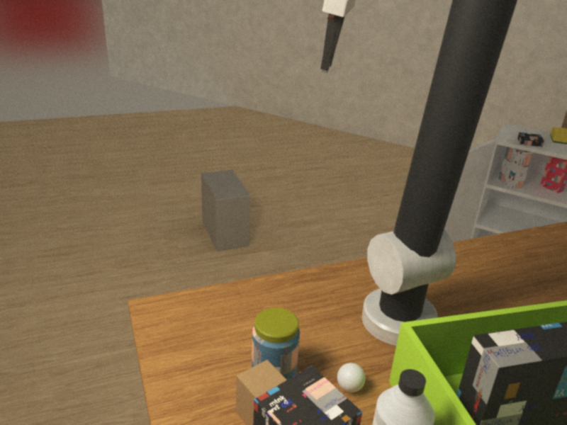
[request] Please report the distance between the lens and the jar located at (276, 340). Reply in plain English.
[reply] The distance between the lens and the jar located at (276, 340) is 30.0 inches.
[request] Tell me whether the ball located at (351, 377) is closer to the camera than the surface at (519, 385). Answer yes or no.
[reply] No
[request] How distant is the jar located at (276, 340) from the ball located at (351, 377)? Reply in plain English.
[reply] The segment joining the ball located at (351, 377) and the jar located at (276, 340) has a length of 5.2 inches.
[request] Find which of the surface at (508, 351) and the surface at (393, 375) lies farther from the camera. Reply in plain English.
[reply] Of the surface at (508, 351) and the surface at (393, 375), the one with the larger depth is the surface at (393, 375).
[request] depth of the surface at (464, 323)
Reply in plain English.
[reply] Along the camera's viewing axis, the surface at (464, 323) is 31.5 inches out.
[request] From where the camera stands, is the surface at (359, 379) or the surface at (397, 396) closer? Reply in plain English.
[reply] Of the surface at (359, 379) and the surface at (397, 396), the lower depth value goes to the surface at (397, 396).
